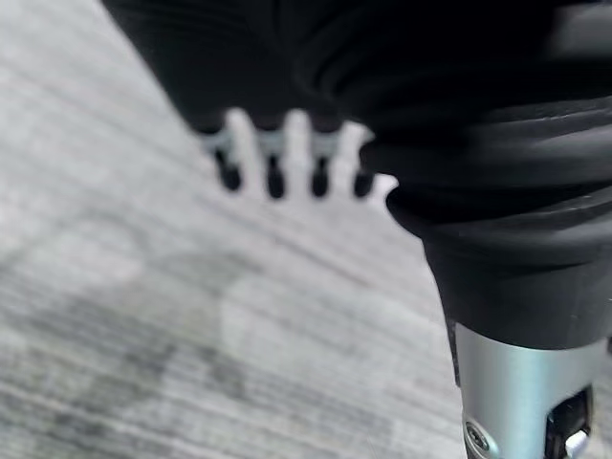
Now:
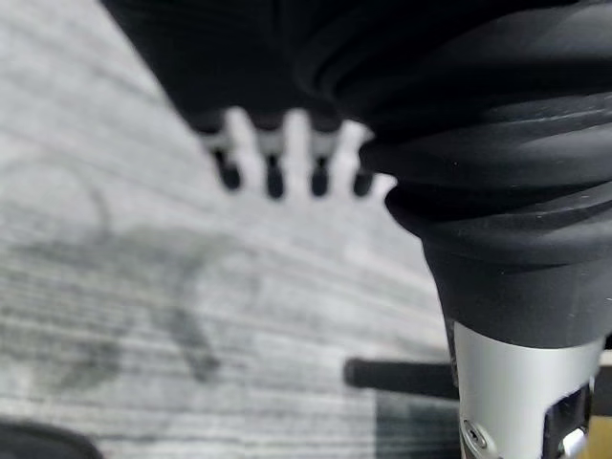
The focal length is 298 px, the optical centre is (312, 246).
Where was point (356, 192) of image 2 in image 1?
on the gripper
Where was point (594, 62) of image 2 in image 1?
on the gripper
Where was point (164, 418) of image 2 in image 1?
out of view
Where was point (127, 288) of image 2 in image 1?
[275, 408]
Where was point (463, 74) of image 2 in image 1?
on the gripper
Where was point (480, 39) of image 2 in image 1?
on the gripper
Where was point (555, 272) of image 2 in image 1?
on the gripper
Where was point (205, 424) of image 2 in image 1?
out of view
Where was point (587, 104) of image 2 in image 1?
on the gripper
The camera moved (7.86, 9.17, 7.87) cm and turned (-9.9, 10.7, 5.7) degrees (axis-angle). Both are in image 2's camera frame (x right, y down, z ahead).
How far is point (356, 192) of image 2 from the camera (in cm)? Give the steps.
Match in image 1: it moves with the camera, so can't triangulate
Depth by eye ≈ 18.5 cm
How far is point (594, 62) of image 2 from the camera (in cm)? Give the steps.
Match in image 1: it moves with the camera, so can't triangulate
Depth by eye ≈ 5.0 cm
